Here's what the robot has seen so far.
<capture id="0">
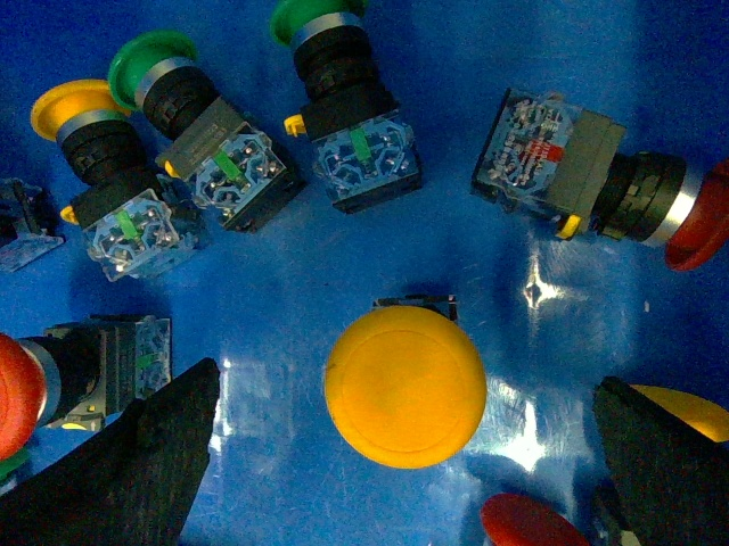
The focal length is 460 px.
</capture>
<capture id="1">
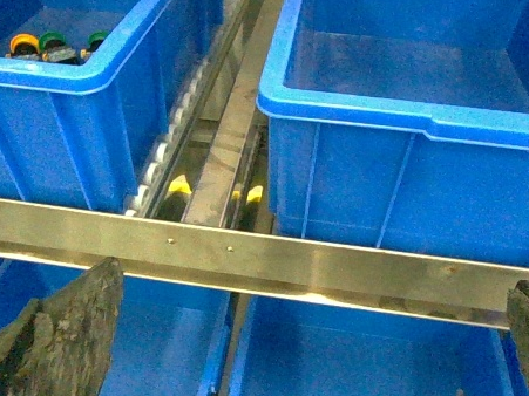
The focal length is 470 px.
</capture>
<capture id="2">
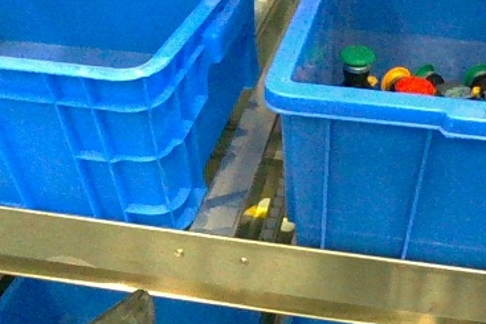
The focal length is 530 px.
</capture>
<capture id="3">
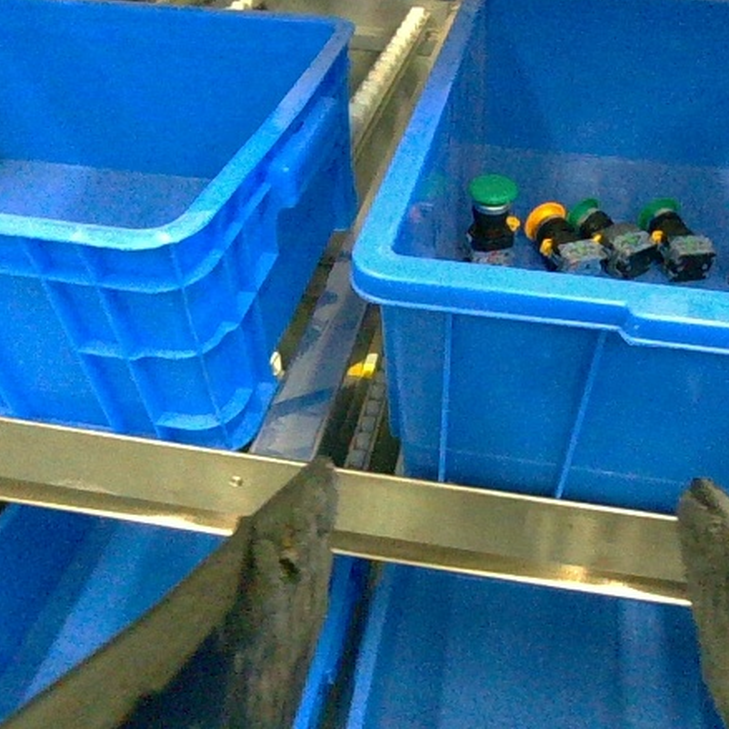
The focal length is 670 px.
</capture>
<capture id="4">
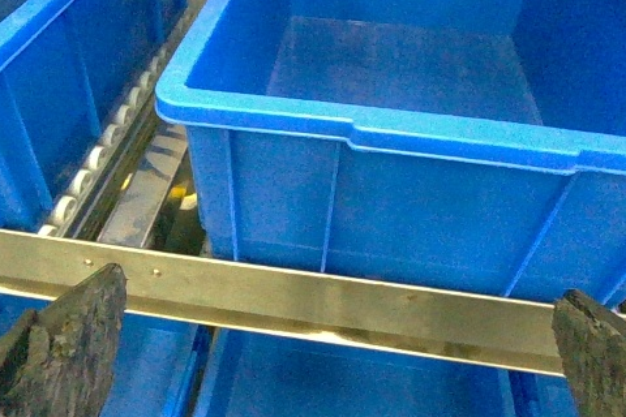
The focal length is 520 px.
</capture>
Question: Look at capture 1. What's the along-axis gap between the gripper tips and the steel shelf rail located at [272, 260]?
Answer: 22.5 centimeters.

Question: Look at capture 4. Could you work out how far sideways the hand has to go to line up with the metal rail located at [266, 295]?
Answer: Left: 2.7 centimeters.

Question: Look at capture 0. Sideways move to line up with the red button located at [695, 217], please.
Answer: Right: 8.6 centimeters.

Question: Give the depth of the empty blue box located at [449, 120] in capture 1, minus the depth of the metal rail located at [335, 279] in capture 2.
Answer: -9.9 centimeters.

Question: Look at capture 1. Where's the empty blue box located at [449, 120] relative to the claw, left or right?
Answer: Right.

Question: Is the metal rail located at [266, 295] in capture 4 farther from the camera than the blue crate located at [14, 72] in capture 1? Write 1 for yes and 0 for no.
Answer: 1

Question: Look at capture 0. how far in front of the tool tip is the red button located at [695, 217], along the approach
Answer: 4.3 centimeters.

